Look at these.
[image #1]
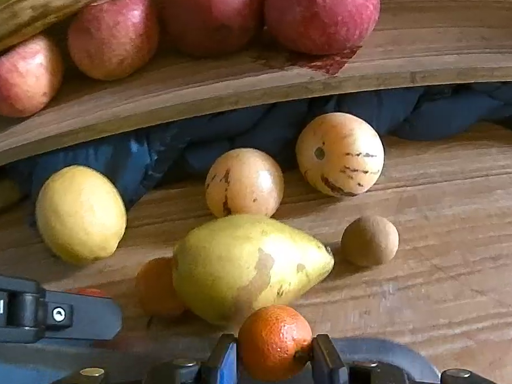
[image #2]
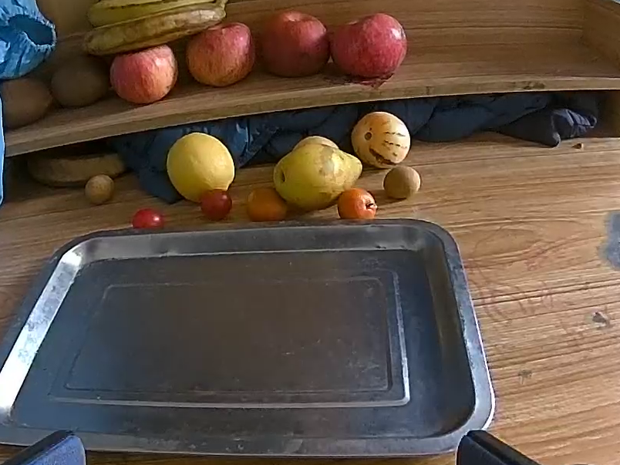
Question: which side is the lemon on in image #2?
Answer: Left

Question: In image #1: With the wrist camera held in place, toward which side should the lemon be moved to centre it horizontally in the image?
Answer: Right

